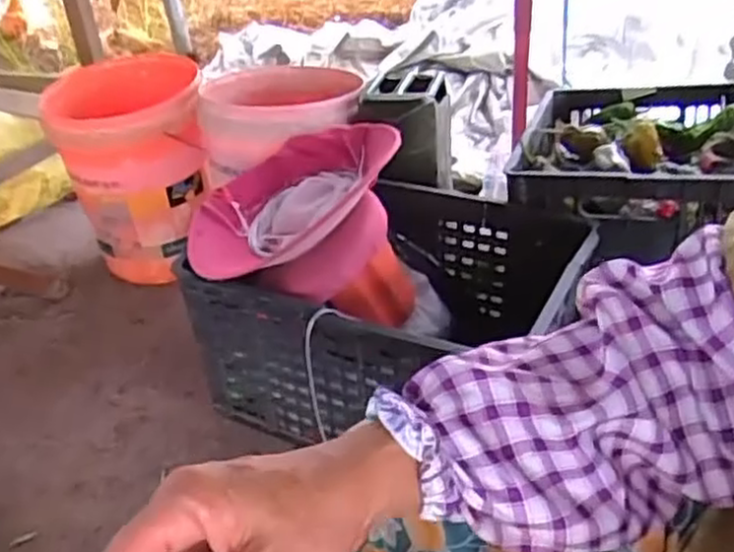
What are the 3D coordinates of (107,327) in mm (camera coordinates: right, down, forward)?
(-476, 95, 1337)

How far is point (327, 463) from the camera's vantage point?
0.306 meters

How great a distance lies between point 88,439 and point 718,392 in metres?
0.988

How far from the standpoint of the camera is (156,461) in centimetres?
105.6

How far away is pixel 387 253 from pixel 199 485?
751 millimetres

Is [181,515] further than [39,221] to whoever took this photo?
No

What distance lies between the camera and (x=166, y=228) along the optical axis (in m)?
1.414

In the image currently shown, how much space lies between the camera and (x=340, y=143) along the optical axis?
1.134m

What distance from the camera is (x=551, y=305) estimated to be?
35.65 inches

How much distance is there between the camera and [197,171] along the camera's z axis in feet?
4.538

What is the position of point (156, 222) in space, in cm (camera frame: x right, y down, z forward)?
(-40.4, -10.2, 140.4)

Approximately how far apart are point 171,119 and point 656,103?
2.932 feet

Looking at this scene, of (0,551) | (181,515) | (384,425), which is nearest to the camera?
(181,515)

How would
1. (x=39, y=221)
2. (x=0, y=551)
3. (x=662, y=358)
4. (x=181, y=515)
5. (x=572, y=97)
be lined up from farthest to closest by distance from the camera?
(x=39, y=221), (x=572, y=97), (x=0, y=551), (x=662, y=358), (x=181, y=515)

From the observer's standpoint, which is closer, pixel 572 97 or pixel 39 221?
pixel 572 97

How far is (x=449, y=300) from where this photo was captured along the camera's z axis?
1.165 metres

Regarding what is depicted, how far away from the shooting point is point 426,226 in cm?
115.7

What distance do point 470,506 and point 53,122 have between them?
1.213 meters

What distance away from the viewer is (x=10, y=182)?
1694 millimetres

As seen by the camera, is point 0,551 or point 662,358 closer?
point 662,358

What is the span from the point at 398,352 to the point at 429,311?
0.247 metres

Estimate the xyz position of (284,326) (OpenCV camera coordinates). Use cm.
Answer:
(-10.7, 6.5, 94.7)

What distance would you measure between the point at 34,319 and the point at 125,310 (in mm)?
166
